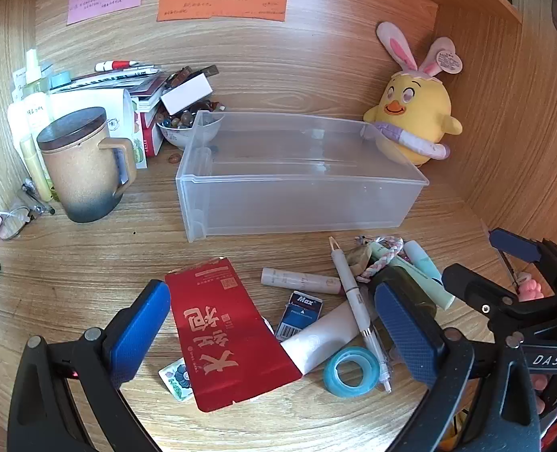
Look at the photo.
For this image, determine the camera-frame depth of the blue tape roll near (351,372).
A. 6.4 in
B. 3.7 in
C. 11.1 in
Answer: A.
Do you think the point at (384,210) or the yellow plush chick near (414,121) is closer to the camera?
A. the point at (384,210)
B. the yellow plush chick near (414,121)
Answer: A.
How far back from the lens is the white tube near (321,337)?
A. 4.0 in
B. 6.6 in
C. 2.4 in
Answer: B.
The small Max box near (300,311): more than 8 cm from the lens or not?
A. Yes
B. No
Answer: A.
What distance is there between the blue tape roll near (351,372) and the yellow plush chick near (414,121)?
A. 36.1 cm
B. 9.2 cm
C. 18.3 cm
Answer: A.
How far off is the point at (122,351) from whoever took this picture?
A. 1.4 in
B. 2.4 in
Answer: B.
